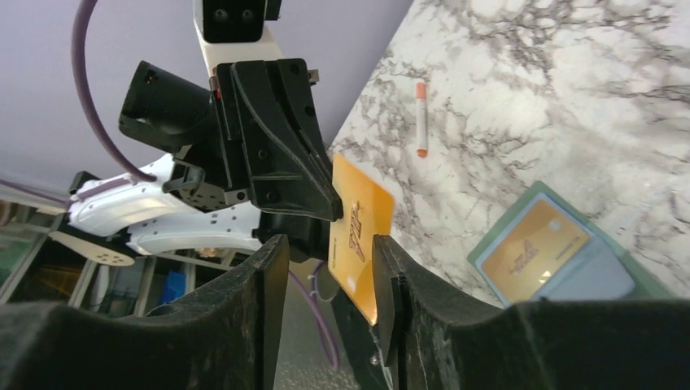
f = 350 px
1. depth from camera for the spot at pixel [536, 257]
Approximately 29.4 centimetres
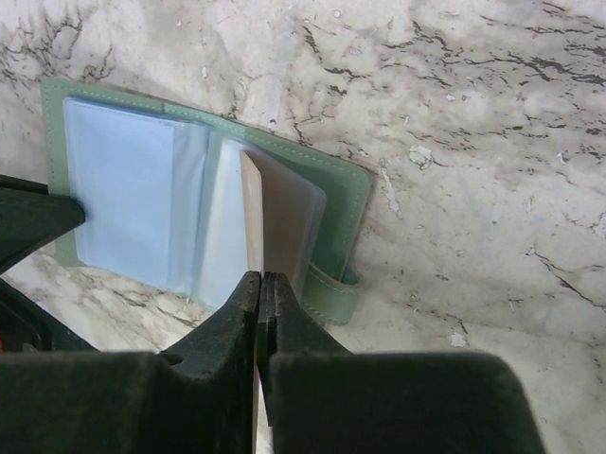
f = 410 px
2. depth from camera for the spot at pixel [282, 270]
Approximately 16.5 centimetres
